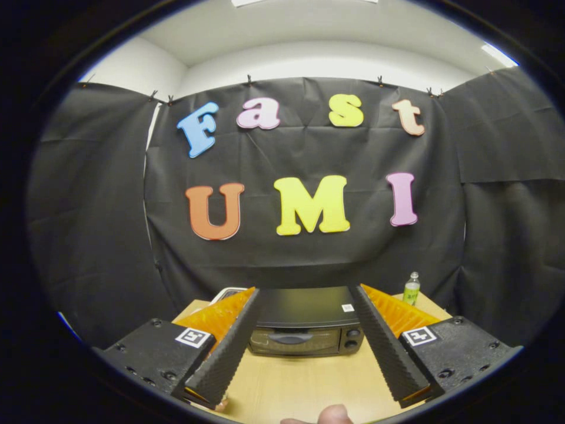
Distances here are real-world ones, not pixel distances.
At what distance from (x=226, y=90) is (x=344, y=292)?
54.29 inches

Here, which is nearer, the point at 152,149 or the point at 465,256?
the point at 465,256

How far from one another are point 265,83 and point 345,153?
0.735 meters

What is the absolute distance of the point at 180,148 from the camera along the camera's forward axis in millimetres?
956

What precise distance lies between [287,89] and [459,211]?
51.55 inches

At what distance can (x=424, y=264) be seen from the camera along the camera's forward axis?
79.5 cm

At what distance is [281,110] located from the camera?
3.062ft

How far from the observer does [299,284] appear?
0.849 metres

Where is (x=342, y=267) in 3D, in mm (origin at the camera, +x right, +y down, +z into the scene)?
(277, 299, 835)

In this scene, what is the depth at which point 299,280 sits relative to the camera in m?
0.851

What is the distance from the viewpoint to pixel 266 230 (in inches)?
35.11

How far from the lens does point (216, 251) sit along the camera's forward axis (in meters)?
0.894

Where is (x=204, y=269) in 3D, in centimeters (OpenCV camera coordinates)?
(-40.4, 32.4, 88.5)

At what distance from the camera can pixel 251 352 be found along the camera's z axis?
1.435ft

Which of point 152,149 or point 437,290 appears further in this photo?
point 152,149

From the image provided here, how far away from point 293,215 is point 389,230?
469 millimetres

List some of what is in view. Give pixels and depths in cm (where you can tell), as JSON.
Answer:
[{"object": "light wooden desk", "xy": [303, 383]}, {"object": "small green bottle", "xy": [411, 288], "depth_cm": 52.2}, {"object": "black toaster oven", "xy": [305, 323], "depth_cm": 39.6}]
